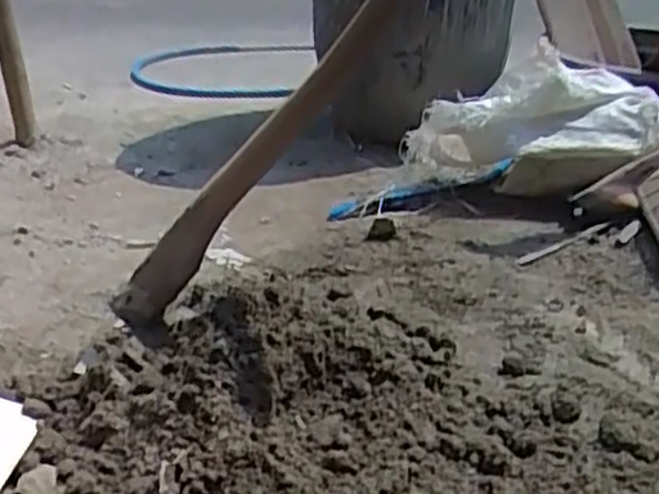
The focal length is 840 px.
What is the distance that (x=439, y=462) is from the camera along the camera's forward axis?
90.1 centimetres

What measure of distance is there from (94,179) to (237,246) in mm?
543

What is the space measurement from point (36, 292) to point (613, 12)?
1.67m

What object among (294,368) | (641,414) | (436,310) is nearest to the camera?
(294,368)

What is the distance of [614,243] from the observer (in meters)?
1.54

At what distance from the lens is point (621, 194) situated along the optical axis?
5.249ft

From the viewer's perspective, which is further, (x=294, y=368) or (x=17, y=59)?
(x=17, y=59)

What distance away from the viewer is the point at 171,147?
218.6 centimetres

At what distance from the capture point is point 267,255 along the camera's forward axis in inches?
60.41

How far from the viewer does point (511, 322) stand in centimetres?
133.1

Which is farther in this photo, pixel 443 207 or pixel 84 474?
pixel 443 207

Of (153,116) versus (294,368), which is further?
(153,116)

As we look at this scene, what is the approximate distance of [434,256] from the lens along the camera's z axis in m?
1.48

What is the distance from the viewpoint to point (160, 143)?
2175 millimetres

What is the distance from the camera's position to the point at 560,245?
5.074ft

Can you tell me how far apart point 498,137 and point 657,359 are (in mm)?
588

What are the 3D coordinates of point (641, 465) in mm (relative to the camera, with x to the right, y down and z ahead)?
(365, 255, 973)

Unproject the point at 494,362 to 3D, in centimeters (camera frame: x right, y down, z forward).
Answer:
(24.4, 17.0, 123.8)

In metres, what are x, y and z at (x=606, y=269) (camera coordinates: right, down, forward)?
(0.491, 0.040, 1.475)

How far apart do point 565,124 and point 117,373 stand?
107.6 centimetres

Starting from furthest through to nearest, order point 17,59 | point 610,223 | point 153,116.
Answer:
1. point 153,116
2. point 17,59
3. point 610,223

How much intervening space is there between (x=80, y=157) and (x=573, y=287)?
123.2 centimetres

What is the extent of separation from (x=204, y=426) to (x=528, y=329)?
0.64 m
